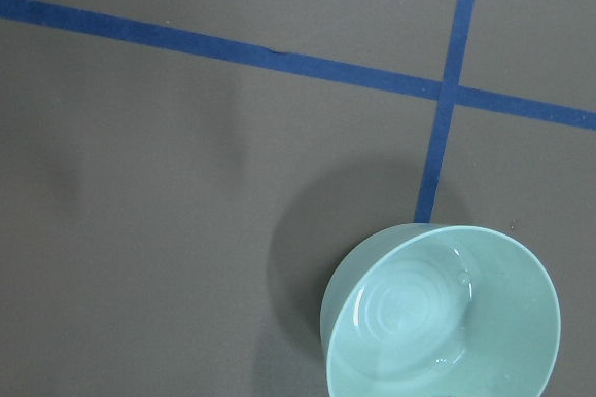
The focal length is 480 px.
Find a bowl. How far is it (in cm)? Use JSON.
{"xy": [439, 312], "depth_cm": 26.6}
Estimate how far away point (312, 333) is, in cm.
25.6
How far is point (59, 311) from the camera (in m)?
0.230
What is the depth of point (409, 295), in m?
0.261
